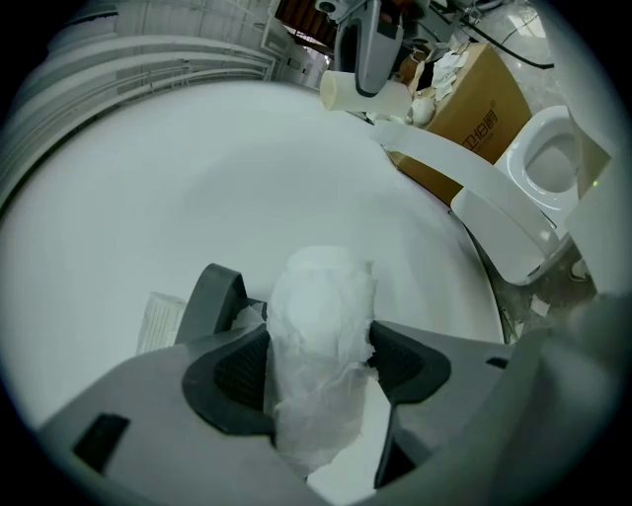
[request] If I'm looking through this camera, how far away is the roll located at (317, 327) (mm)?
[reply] 67 millimeters
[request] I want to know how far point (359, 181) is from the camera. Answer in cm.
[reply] 40.1 centimeters
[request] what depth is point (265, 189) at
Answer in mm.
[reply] 251 millimeters
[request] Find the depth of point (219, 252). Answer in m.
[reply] 0.169 meters
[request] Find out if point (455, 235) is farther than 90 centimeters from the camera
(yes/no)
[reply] No
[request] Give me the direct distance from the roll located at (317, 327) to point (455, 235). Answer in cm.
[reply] 80.1 centimeters
